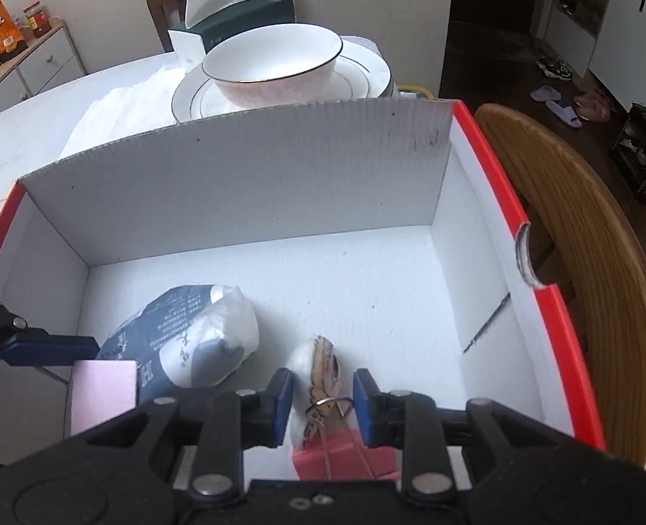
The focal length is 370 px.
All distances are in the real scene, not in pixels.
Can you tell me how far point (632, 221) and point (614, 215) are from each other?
4.948ft

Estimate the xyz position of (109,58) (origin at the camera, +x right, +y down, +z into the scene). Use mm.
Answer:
(-781, -771, 1059)

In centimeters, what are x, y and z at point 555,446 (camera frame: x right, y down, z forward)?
(4.8, 3.6, 5.8)

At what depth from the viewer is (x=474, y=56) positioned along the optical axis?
6.374 feet

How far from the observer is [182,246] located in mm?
263

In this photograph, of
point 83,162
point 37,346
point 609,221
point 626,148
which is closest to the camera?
point 37,346

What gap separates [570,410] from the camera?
0.099 m

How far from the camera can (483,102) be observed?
5.414 ft

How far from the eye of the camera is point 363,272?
25.1cm

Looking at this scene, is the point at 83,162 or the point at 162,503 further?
the point at 83,162

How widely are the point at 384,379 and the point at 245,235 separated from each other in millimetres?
137

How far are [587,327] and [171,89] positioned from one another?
1.732 ft

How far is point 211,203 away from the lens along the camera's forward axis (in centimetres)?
23.3

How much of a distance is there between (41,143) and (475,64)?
2230 millimetres

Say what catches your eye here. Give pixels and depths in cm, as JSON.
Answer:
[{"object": "white plush keychain toy", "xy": [315, 364], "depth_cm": 14.6}, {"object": "white bowl", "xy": [272, 64], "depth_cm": 30.5}, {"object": "pink sticky-note block", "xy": [103, 394], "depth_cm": 15.0}, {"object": "wooden chair", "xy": [582, 249], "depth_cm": 26.9}, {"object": "dark green tissue box", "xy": [242, 14], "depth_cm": 37.9}]

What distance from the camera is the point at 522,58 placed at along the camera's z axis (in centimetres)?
196.7

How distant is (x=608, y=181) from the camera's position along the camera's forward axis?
1342 millimetres

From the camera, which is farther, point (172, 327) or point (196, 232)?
point (196, 232)
